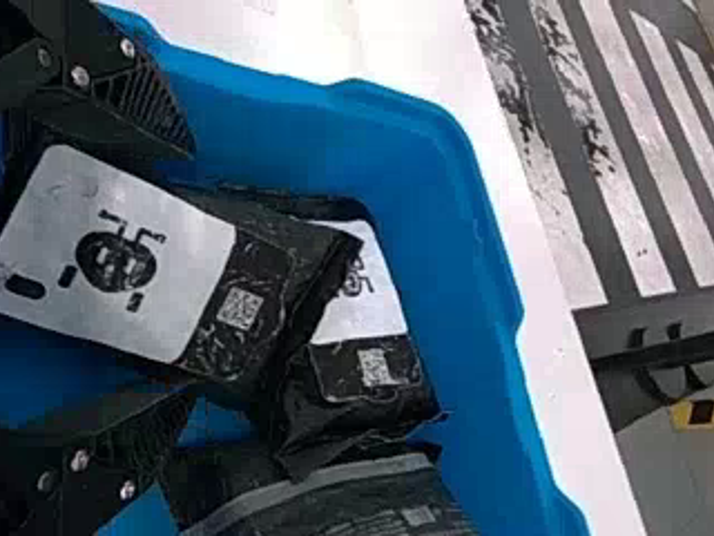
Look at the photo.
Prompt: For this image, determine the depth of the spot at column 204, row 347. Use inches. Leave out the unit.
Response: 7

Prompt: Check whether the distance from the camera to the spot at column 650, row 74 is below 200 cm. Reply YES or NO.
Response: NO.

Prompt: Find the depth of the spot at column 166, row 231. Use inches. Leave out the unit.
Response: 7

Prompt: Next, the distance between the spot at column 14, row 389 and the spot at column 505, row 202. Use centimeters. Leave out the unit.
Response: 34

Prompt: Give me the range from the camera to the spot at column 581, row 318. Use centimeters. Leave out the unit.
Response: 179

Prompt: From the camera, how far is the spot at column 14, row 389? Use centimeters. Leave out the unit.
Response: 17

